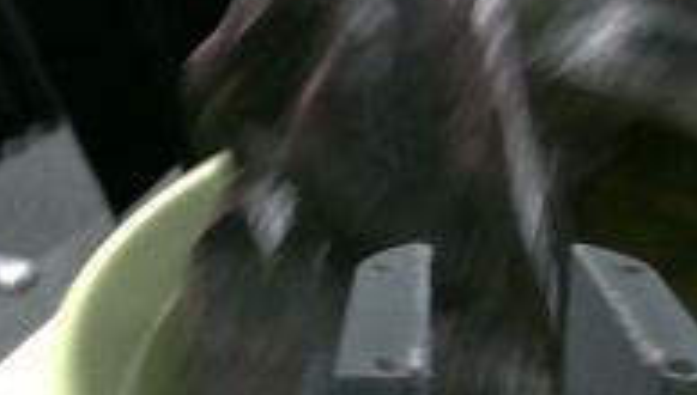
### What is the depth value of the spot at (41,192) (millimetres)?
2342 millimetres

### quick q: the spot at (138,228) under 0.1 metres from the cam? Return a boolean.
False

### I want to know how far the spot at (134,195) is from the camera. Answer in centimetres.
178.5 centimetres

